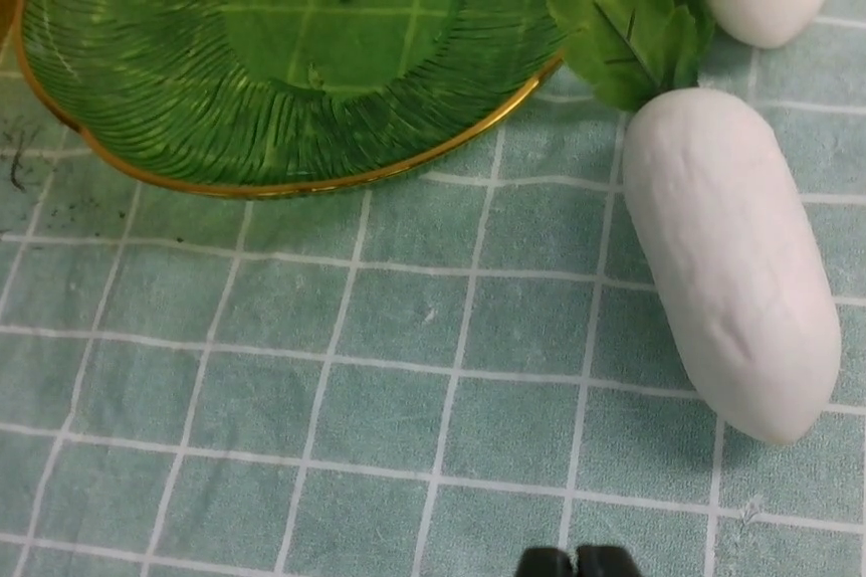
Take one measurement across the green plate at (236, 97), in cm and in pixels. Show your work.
Actual span ≈ 18.4 cm
Edges: (41, 98), (523, 98)
Apparent span = 523 - 41 = 482 px
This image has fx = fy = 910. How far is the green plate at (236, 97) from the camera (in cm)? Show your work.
Depth = focal length * actual span / apparent span = 910 * 18.4 / 482 = 34.7 cm
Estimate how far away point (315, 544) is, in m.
0.312
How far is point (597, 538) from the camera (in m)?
0.301
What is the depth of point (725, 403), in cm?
27.9
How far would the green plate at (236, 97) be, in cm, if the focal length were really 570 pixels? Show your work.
Depth = focal length * actual span / apparent span = 570 * 18.4 / 482 = 21.8 cm
